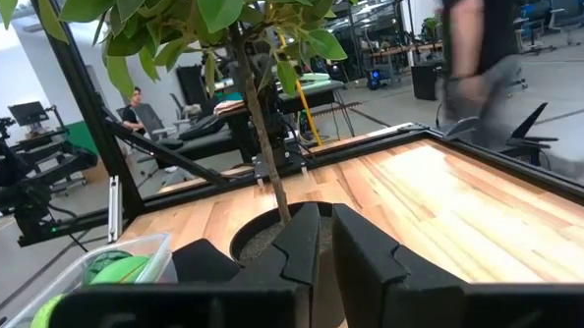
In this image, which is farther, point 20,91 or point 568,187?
point 20,91

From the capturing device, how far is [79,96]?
0.675m

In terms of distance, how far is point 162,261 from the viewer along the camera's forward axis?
373mm

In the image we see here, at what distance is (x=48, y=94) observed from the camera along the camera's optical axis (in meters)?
4.517

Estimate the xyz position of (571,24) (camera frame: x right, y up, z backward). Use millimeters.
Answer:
(3919, 1962, -4335)

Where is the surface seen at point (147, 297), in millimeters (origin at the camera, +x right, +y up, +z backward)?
(-16, -15, -35)

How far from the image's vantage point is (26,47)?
432.7cm

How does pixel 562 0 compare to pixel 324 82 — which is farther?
pixel 562 0

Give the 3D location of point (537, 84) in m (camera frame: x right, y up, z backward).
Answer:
(2.774, 0.894, -3.507)

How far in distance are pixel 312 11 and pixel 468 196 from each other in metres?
0.393

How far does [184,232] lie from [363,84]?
15.527ft

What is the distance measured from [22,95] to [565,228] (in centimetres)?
574.5

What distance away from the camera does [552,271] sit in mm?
308

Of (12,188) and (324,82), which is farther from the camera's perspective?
(324,82)

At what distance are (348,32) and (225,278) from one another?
16.121 ft

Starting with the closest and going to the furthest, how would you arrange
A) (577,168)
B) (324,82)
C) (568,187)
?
(568,187)
(324,82)
(577,168)

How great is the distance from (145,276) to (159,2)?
26.3 centimetres

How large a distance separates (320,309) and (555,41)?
19.581 ft

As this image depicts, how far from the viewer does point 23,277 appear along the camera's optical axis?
261.6cm

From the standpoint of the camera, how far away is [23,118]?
442.7 cm

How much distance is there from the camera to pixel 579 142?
6.933ft

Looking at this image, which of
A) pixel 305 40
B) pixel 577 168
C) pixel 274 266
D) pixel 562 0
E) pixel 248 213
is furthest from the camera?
pixel 562 0

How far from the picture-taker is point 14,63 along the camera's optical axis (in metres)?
4.282
